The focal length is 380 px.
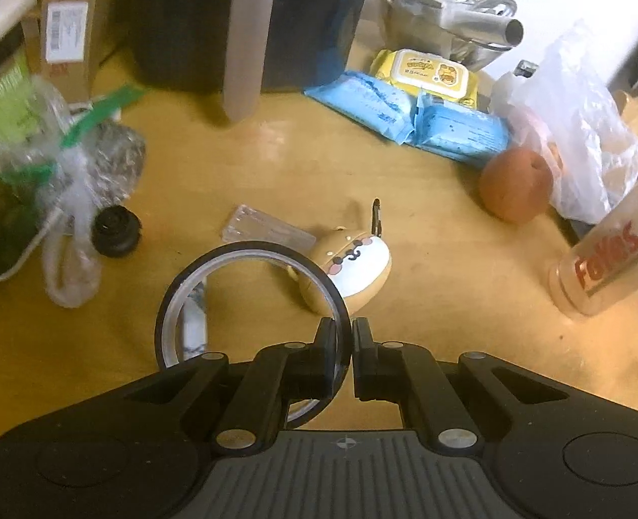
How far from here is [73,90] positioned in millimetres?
282

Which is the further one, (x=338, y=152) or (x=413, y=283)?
(x=338, y=152)

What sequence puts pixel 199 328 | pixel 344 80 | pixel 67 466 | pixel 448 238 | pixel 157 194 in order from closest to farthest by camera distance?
pixel 67 466 < pixel 199 328 < pixel 157 194 < pixel 448 238 < pixel 344 80

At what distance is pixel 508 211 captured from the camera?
337 mm

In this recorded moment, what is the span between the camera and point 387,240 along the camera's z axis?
314 millimetres

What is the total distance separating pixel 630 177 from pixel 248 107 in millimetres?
444

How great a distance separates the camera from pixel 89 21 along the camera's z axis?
238 millimetres

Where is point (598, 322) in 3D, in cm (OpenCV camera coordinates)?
(30.0, 7.3, 31.9)

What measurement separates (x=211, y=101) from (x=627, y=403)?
1.808ft

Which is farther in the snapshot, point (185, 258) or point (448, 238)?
point (448, 238)

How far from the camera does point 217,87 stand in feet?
1.18

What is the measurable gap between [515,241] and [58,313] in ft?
1.36

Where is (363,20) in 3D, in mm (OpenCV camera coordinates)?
(70, -409, 548)

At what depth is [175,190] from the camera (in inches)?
11.62

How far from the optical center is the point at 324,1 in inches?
11.67

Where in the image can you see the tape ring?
[248,304]

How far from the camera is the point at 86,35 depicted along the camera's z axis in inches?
9.73

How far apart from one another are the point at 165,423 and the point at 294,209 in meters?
0.26
